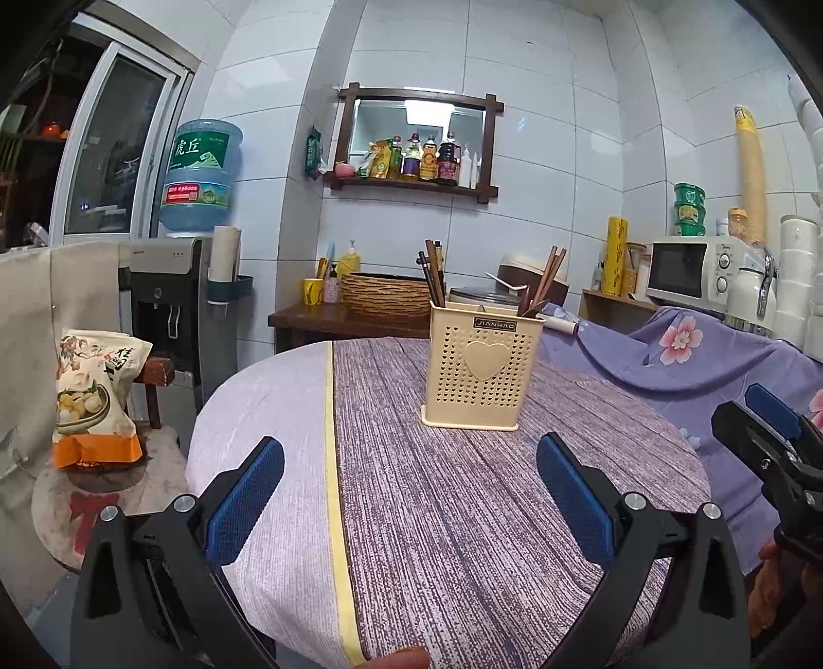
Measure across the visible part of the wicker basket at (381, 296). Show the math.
Physical size ≈ 13.8 cm
Edge pixels: (383, 317), (386, 275)
Size in pixels = sqrt((386 - 383)^2 + (317 - 275)^2) = 42 px
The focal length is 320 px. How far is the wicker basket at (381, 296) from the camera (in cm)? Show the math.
Depth = focal length * physical size / size in pixels = 320 * 13.8 / 42 = 105.1 cm
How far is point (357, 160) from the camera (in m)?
1.273
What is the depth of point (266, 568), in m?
0.162
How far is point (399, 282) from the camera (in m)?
0.984
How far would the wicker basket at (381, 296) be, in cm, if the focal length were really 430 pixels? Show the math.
Depth = focal length * physical size / size in pixels = 430 * 13.8 / 42 = 141.3 cm
